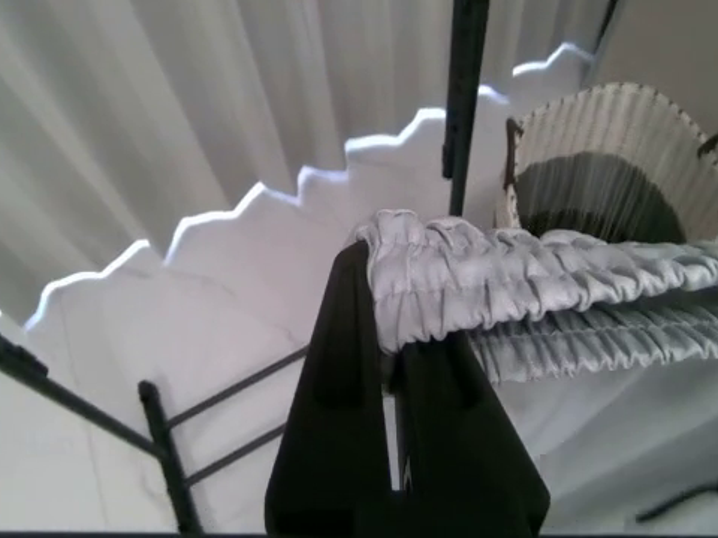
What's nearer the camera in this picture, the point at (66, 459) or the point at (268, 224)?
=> The point at (66, 459)
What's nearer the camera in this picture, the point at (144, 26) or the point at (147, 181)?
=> The point at (144, 26)
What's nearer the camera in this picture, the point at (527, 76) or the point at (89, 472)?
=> The point at (89, 472)
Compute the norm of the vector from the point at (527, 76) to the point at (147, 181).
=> 1.285 meters
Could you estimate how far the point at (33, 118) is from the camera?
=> 1.009 meters
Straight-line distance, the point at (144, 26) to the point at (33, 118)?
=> 0.315 meters
